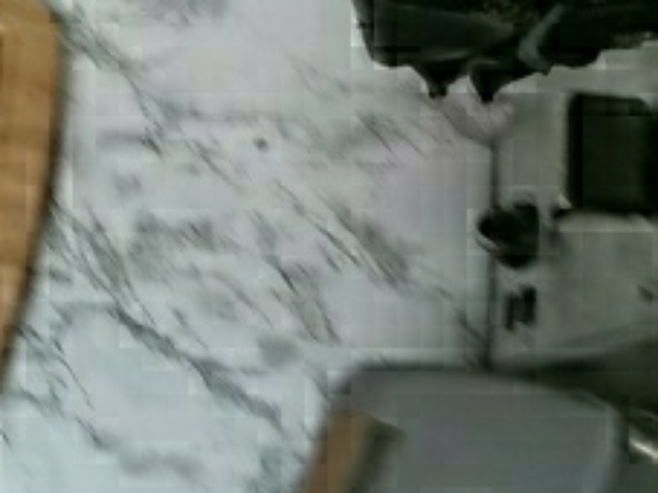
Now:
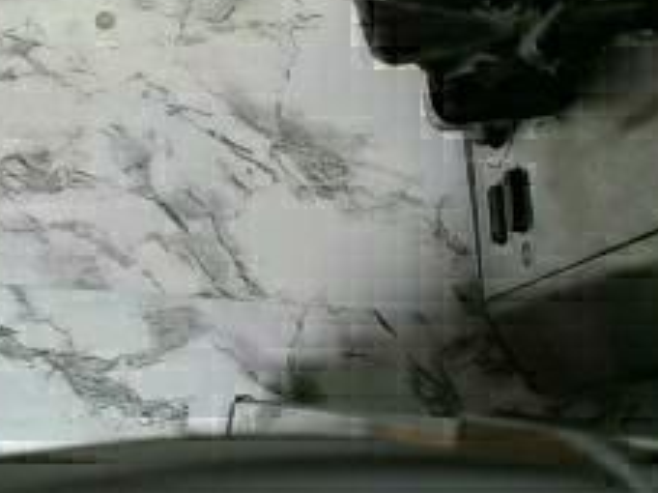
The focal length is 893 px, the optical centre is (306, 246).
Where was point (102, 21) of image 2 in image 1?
[259, 144]
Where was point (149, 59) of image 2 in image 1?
[286, 174]
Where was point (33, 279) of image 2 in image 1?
[189, 307]
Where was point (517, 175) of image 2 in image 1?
[527, 290]
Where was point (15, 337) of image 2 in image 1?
[173, 344]
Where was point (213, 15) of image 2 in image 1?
[331, 151]
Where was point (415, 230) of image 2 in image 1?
[446, 314]
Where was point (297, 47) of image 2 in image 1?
[383, 182]
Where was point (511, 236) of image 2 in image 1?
[520, 328]
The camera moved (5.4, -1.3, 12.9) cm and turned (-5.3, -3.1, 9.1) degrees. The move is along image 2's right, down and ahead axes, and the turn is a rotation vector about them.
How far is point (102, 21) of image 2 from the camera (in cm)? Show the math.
Match in image 1: (259, 144)
Lens distortion: small
With the camera's turn undone = (259, 144) rotated by (5.3, 3.1, -9.1) degrees = (285, 65)
Parallax in x = 285 − 102 = 183 px
Pixels from centre = 285 − 306 = -21 px
Depth = (focal length × move right − pixels from centre × move ahead) ÷ parallax = (893 × 5.4 − (-21) × 12.9) ÷ 183 = (4822.2 − (-270.9)) ÷ 183 = 5093.1 ÷ 183 = 27.8 cm
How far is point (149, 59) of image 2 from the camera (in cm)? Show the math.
Match in image 1: (286, 174)
Lens distortion: small
With the camera's turn undone = (286, 174) rotated by (5.3, 3.1, -9.1) degrees = (316, 91)
Parallax in x = 316 − 149 = 167 px
Pixels from centre = 316 − 306 = 10 px
Depth = (focal length × move right − pixels from centre × move ahead) ÷ parallax = (893 × 5.4 − 10 × 12.9) ÷ 167 = (4822.2 − 129) ÷ 167 = 4693.2 ÷ 167 = 28.1 cm
